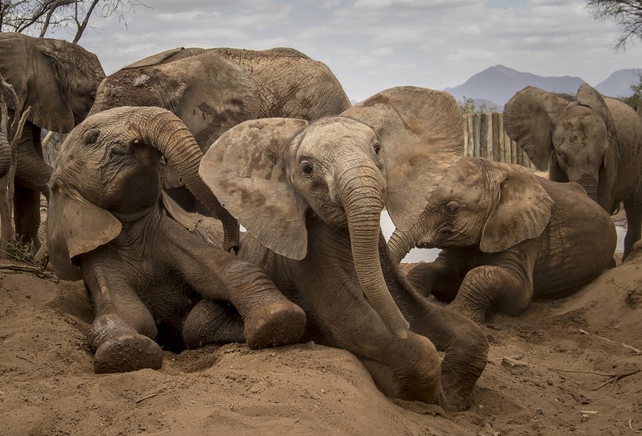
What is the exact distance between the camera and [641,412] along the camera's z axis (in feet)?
16.3

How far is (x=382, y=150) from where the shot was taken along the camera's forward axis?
192 inches

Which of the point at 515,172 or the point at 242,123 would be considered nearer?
the point at 242,123

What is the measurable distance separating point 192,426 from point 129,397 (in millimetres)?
549

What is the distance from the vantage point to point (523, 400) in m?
5.27

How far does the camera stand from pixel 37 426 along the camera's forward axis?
3.80m

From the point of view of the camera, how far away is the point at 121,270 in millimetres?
5562

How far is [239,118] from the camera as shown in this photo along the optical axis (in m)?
7.19

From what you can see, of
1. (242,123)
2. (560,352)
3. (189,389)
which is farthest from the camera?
(560,352)

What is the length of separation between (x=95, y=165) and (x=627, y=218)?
24.2 feet

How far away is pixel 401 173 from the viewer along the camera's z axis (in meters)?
4.94

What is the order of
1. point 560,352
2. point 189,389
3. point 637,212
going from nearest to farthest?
1. point 189,389
2. point 560,352
3. point 637,212

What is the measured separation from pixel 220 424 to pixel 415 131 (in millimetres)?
2032

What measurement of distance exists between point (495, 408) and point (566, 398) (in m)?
0.54

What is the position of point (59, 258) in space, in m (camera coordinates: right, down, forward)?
(-1.54, 0.24, 5.72)

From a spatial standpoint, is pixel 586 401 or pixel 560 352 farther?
pixel 560 352

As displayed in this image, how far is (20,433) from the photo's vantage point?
12.3 feet

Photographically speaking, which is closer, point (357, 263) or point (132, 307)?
point (357, 263)

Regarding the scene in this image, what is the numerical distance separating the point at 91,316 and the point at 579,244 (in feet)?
13.0

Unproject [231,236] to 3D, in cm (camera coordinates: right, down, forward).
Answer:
(-51, 11, 556)

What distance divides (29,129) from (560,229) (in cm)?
497

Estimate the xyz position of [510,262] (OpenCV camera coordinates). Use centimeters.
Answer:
(144, 34, 737)

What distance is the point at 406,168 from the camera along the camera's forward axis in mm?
4957
